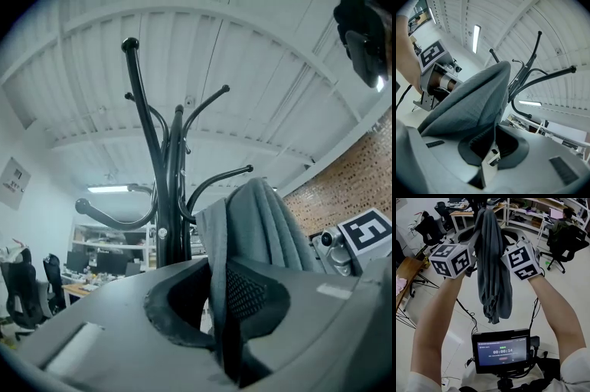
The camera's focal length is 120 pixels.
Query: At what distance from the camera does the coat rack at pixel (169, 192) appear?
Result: Around 0.17 m.
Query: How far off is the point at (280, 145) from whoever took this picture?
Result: Around 1.77 m.
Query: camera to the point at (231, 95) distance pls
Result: Around 1.11 m.
